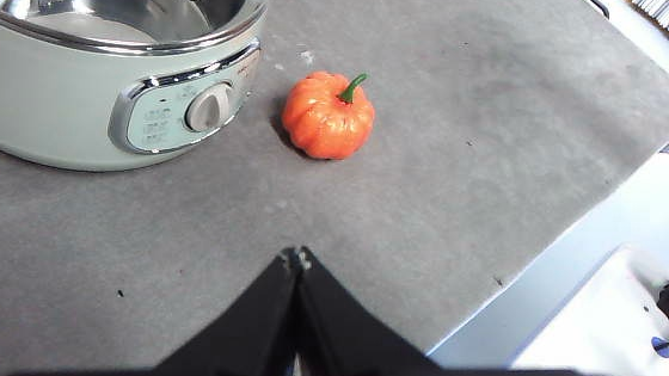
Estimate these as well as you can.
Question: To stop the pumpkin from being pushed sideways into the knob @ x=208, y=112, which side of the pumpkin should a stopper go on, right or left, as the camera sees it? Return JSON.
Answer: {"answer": "left"}

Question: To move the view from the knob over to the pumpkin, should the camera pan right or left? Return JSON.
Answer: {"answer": "right"}

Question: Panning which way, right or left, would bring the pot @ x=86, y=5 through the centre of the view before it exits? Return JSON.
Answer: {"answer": "left"}

